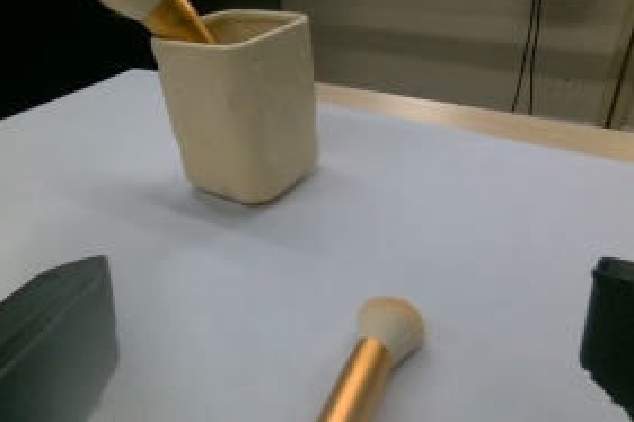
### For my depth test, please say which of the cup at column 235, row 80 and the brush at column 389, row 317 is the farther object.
the cup

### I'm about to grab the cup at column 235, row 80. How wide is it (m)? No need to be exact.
0.10m

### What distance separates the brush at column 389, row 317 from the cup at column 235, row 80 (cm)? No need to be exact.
16cm

